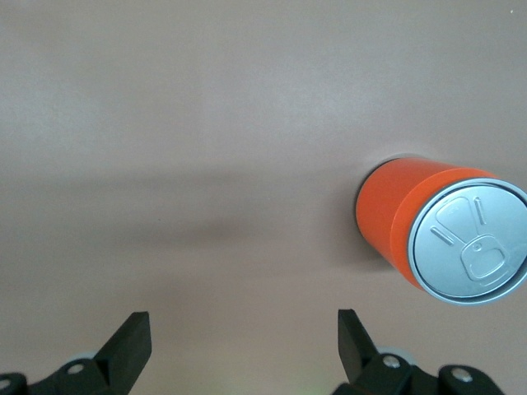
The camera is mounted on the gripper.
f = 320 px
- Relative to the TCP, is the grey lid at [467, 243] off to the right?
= Yes
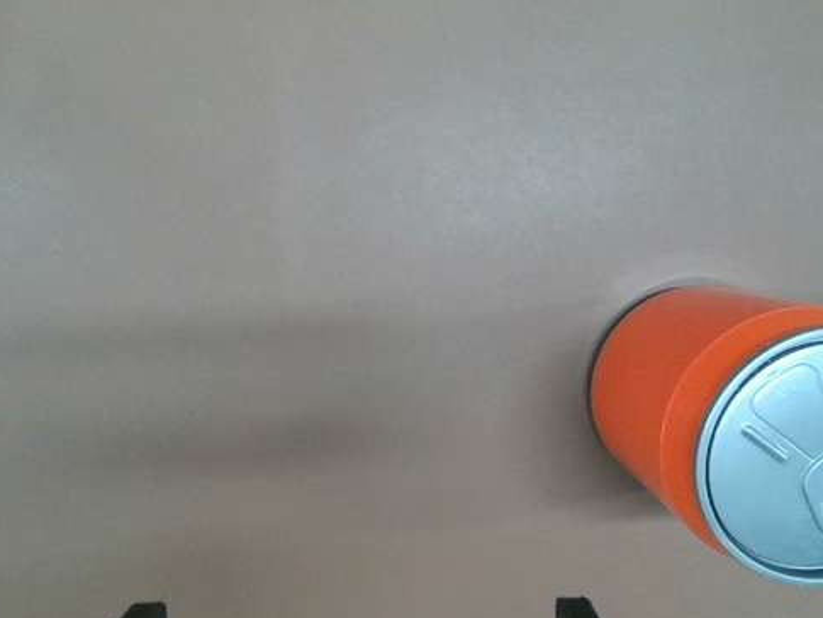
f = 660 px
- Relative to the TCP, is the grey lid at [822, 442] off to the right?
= Yes
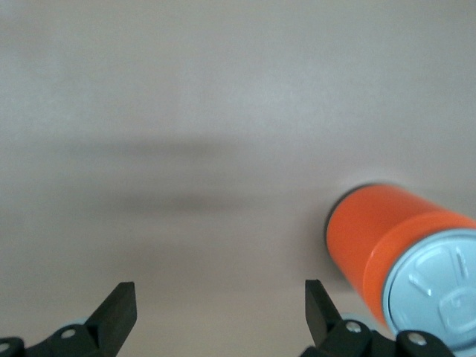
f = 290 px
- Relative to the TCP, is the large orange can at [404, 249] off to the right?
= Yes
